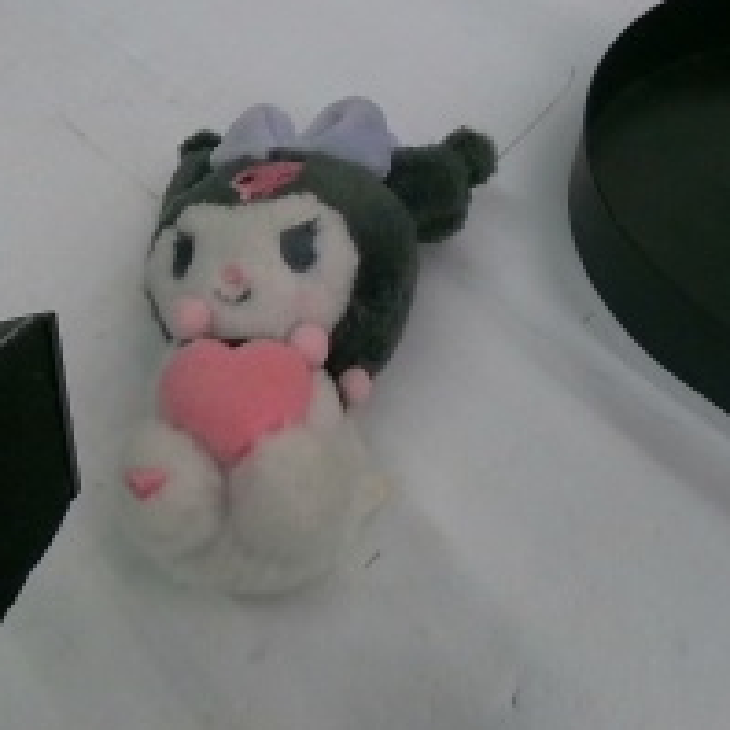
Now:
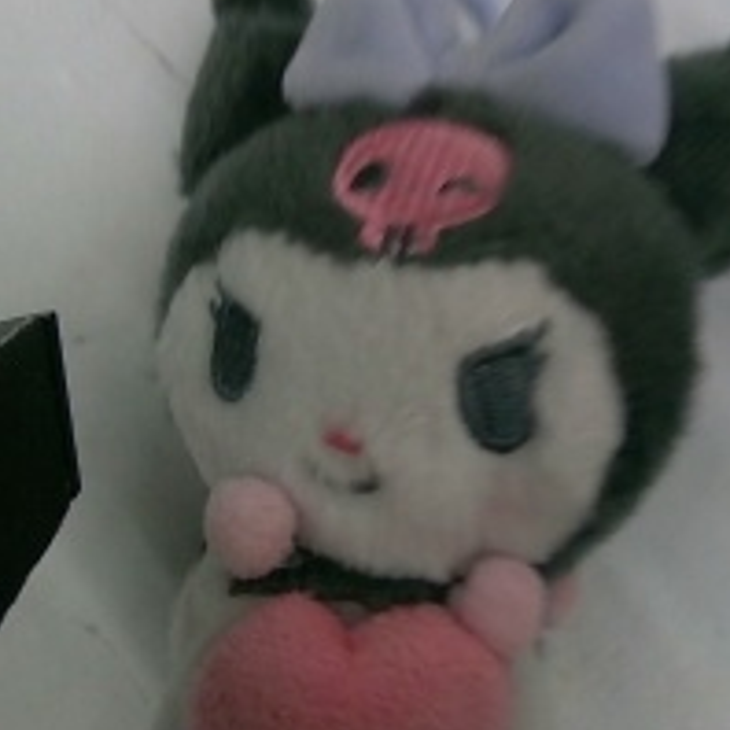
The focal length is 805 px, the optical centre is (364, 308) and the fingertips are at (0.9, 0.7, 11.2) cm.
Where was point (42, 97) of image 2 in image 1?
[81, 215]
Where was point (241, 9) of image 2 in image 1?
[193, 151]
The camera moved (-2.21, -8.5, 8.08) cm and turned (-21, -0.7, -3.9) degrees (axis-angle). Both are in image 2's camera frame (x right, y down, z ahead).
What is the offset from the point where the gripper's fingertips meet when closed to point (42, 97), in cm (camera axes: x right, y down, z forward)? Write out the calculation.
In image 1: (81, 215)
Lens distortion: small
Corrected for the turn = (81, 215) rotated by (21, 0.7, 3.9) degrees = (76, -134)
Parallax in y = -134 - 97 = -231 px
Pixels from centre = -134 - 308 = -442 px
Depth = (focal length * move down - pixels from centre * move ahead) / parallax = (805 * (-8.5) - (-442) * 8.08) / (-231) = (-6842.5 - (-3571.36)) / (-231) = -3271.14 / (-231) = 14.2 cm
Right of the camera = (x - centre x) * depth / focal length = (42 - 364) * 14.2 / 805 = -5.7 cm
Down from the camera = (y - centre y) * depth / focal length = (97 - 308) * 14.2 / 805 = -3.7 cm
Offset = (right, down, depth) - fingertips = (-5.7, -3.7, 14.2) - (0.9, 0.7, 11.2) = (-6.6, -4.4, 3.0) cm
Would the fingertips close on that exact spot? no
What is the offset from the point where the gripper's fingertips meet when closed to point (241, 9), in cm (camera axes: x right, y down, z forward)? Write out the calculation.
In image 1: (193, 151)
Lens distortion: small
Corrected for the turn = (193, 151) rotated by (21, 0.7, 3.9) degrees = (201, -208)
Parallax in y = -208 - 9 = -217 px
Pixels from centre = -208 - 308 = -516 px
Depth = (focal length * move down - pixels from centre * move ahead) / parallax = (805 * (-8.5) - (-516) * 8.08) / (-217) = (-6842.5 - (-4169.28)) / (-217) = -2673.22 / (-217) = 12.3 cm
Right of the camera = (x - centre x) * depth / focal length = (241 - 364) * 12.3 / 805 = -1.9 cm
Down from the camera = (y - centre y) * depth / focal length = (9 - 308) * 12.3 / 805 = -4.6 cm
Offset = (right, down, depth) - fingertips = (-1.9, -4.6, 12.3) - (0.9, 0.7, 11.2) = (-2.8, -5.3, 1.1) cm
Would the fingertips close on that exact spot? no
